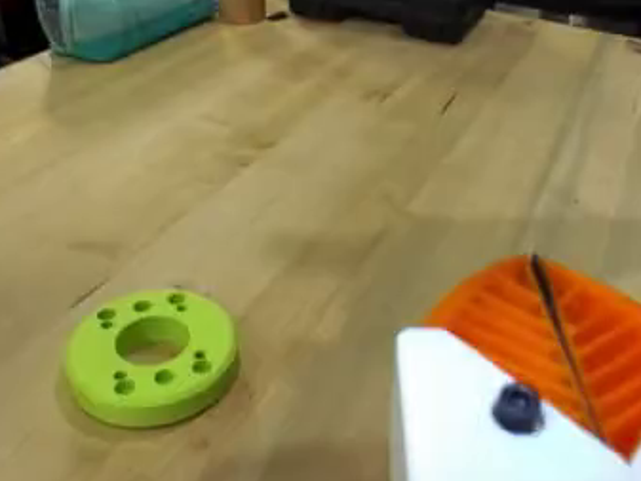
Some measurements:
farther of the spot at pixel <126, 358> and the spot at pixel <581, 88> = the spot at pixel <581, 88>
front-most of the spot at pixel <233, 272>, the spot at pixel <480, 21> = the spot at pixel <233, 272>
closer one (the spot at pixel <299, 350>, the spot at pixel <120, 59>) = the spot at pixel <299, 350>
true distance the spot at pixel <299, 350> to the spot at pixel <581, 88> = 0.504 m
distance between the spot at pixel <480, 21> and the spot at pixel <341, 293> = 0.612 m
